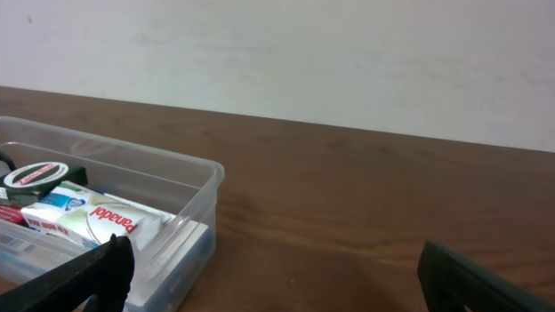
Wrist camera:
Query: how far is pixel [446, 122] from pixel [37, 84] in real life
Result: 93.9 cm
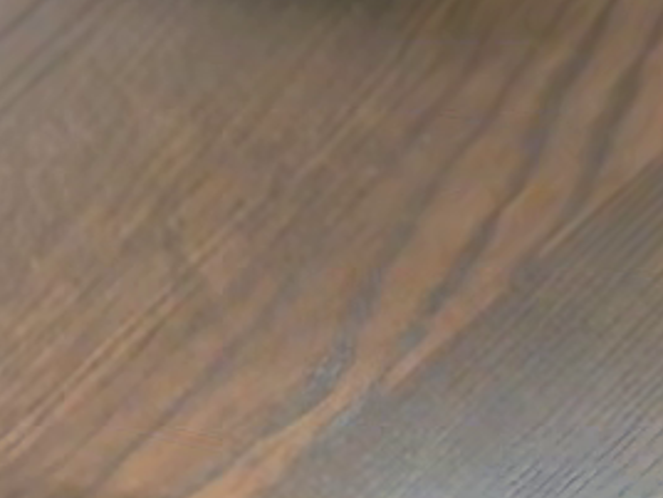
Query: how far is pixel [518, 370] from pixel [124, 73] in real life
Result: 19.6 cm
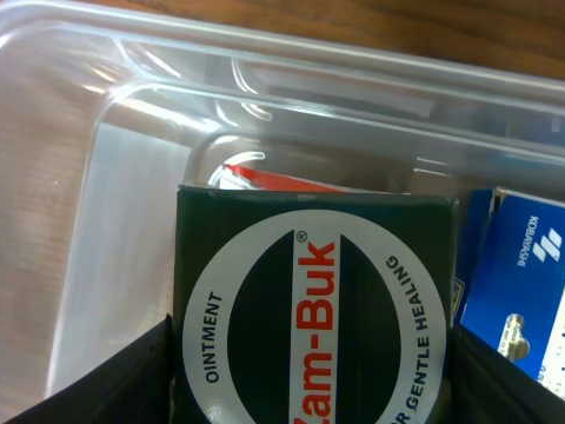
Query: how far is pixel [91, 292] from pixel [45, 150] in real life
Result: 7.1 cm
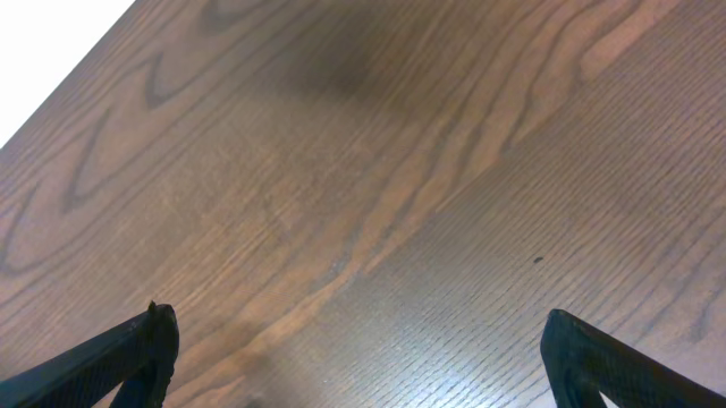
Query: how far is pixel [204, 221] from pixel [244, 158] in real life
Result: 6.8 cm
